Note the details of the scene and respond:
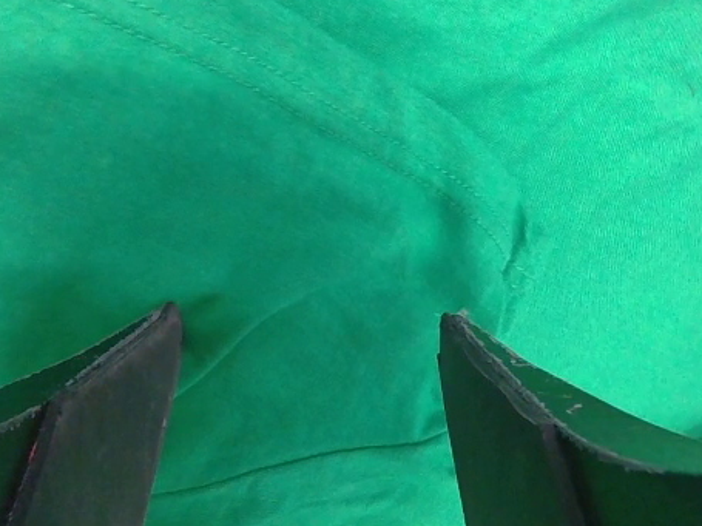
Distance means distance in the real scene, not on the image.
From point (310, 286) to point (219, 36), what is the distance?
0.07 m

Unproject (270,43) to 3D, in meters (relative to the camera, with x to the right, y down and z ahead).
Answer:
(-0.019, -0.053, 0.144)

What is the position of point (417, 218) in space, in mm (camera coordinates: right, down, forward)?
(19, -13, 179)

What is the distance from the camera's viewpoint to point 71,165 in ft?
0.43

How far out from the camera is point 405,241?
0.587ft

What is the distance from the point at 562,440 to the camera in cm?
7.5

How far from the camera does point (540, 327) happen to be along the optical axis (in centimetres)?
21.8

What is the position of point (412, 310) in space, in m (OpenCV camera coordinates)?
(0.019, 0.015, 0.187)

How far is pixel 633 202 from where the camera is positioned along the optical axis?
22.5 centimetres

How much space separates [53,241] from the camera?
0.437ft

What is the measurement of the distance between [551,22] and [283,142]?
0.313ft

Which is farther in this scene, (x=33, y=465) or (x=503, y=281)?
(x=503, y=281)

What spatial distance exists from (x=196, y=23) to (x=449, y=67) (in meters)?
0.07

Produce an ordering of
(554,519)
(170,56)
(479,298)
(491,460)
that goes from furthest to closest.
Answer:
(479,298), (170,56), (491,460), (554,519)

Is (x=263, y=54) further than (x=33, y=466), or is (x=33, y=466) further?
(x=263, y=54)

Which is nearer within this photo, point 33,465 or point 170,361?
point 33,465

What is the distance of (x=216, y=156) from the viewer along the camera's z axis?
0.15 meters

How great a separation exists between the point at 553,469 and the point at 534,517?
11 millimetres

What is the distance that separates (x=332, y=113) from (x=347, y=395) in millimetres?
83

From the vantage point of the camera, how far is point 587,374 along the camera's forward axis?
0.24 m

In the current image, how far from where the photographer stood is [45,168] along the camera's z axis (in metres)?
0.13

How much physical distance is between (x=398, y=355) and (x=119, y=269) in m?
0.09

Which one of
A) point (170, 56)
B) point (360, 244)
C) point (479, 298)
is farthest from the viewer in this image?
point (479, 298)
